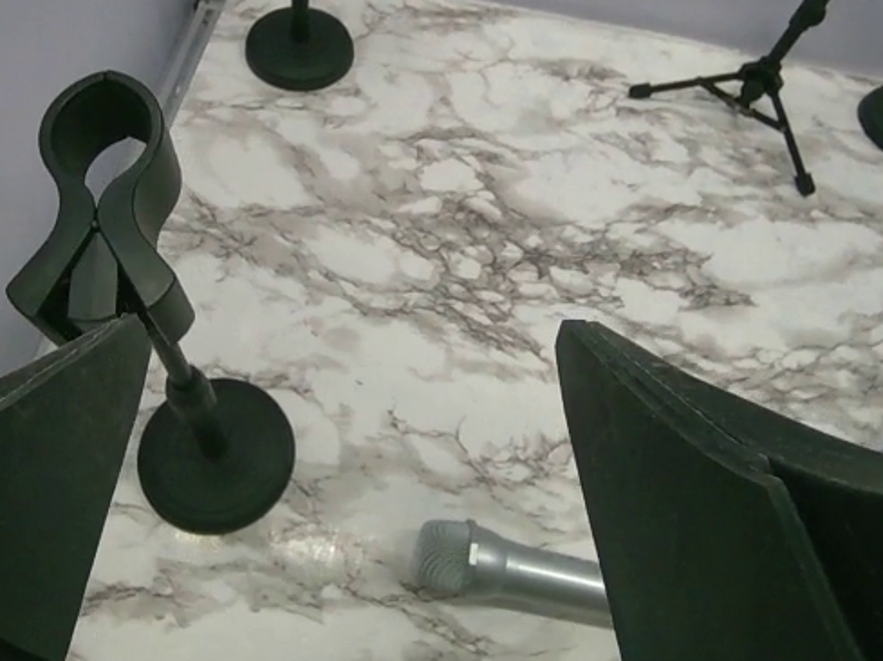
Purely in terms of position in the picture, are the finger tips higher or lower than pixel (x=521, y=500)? Higher.
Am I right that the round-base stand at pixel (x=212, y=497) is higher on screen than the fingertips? No.
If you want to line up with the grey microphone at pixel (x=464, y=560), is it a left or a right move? Right.
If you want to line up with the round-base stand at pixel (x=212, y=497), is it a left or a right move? Left.
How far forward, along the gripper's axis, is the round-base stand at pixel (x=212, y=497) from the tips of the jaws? Roughly 9.6 centimetres.
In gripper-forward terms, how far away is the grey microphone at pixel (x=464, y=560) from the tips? Roughly 5.3 centimetres.
